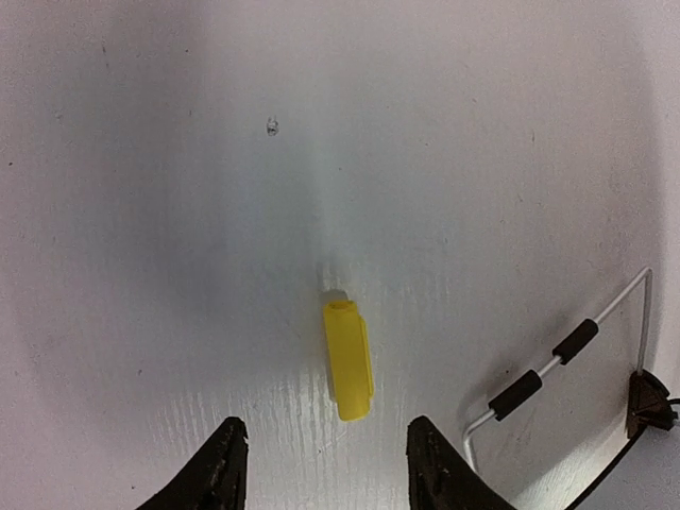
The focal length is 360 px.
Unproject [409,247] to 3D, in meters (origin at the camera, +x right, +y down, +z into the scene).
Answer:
(0.028, 0.000, 0.127)

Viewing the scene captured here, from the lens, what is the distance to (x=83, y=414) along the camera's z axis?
10.3cm

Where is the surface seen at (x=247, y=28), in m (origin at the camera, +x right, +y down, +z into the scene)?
(-0.027, -0.072, 0.102)

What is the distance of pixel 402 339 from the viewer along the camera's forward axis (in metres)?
0.131

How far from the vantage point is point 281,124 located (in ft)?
0.358

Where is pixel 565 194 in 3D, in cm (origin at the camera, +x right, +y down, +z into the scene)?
(11.2, -2.5, 14.7)

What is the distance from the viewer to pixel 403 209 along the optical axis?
0.407 feet

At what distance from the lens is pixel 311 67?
0.109 metres

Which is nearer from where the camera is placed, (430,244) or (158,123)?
(158,123)

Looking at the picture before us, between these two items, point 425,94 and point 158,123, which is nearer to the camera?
point 158,123

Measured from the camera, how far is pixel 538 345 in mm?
154

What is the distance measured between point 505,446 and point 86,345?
20.1cm

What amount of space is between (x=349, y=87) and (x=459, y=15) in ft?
0.206

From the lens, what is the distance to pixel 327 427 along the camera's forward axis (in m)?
0.128

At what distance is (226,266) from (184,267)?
14 mm

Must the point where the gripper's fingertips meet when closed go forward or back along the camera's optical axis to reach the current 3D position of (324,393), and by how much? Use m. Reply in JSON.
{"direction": "forward", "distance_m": 0.032}

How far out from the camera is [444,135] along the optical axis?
125 mm

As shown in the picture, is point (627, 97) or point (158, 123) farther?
point (627, 97)

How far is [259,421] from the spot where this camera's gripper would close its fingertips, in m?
0.040

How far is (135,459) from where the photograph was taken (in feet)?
0.359

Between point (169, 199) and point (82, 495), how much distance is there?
135 millimetres

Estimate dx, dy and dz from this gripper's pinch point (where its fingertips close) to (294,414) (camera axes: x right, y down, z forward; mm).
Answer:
(-14, 10, 30)

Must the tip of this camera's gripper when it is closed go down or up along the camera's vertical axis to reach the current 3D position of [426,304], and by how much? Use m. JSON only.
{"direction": "up", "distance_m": 0.031}

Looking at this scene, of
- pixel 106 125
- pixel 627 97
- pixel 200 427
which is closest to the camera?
pixel 106 125

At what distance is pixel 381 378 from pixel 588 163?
14.7 centimetres

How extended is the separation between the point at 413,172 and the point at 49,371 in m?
0.151

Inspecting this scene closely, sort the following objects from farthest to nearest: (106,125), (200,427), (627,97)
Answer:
(627,97) > (200,427) > (106,125)
